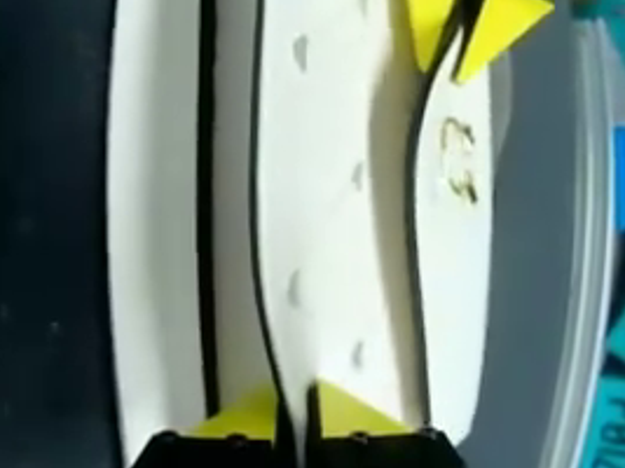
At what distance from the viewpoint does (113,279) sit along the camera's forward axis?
11.9 cm

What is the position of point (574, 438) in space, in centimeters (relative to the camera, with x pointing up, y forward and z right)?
(-39.7, 79.6, 49.7)

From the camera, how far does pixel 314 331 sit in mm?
107

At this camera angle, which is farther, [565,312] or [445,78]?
[565,312]

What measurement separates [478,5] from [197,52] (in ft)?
0.284

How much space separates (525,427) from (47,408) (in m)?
0.425

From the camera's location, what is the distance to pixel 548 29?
1.357ft

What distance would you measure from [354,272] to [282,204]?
3.4 centimetres

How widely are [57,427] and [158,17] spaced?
11.2 centimetres

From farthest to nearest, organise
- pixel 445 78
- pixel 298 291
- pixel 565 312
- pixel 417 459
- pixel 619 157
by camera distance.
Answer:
pixel 619 157, pixel 565 312, pixel 445 78, pixel 298 291, pixel 417 459

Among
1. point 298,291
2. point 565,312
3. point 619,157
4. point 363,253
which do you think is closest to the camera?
point 298,291

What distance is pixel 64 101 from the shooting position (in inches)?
4.21

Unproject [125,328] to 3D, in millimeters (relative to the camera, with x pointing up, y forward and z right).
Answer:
(-25, 121, -48)

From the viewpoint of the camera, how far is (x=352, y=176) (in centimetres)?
11.9

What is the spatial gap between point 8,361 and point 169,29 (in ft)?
0.315

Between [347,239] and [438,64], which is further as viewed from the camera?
[438,64]

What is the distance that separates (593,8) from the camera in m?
1.836

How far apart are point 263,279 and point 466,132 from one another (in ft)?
0.339

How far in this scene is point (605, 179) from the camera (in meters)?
0.759

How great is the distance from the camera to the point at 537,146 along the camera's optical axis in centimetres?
37.2

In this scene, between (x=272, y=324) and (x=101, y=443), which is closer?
(x=272, y=324)

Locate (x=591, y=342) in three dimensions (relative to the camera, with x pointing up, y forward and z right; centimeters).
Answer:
(-20.5, 78.7, 50.4)

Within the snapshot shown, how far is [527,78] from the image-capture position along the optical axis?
35.5cm
